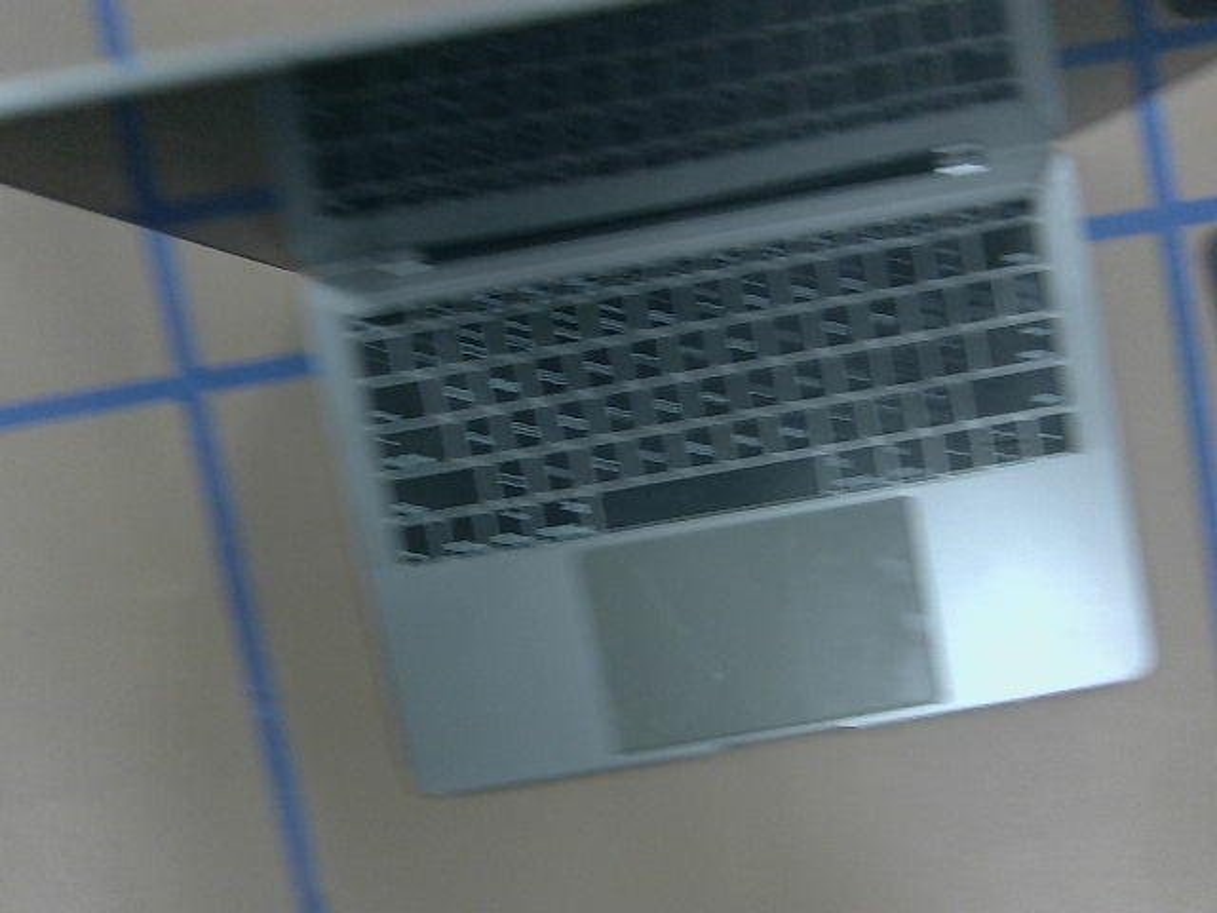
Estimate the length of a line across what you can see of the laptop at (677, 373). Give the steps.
True span ≈ 31.2 cm
Edge pixels: (334, 431), (1097, 303)
Span in the image = √((1097 − 334)² + (431 − 303)²) = 774 px
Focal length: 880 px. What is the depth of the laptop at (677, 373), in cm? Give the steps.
Depth = focal length × true span / span in the image = 880 × 31.2 / 774 = 35.5 cm
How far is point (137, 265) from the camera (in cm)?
36.2
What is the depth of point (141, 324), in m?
0.363
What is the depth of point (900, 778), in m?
0.370
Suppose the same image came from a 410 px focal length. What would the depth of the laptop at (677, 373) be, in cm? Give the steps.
Depth = focal length × true span / span in the image = 410 × 31.2 / 774 = 16.5 cm
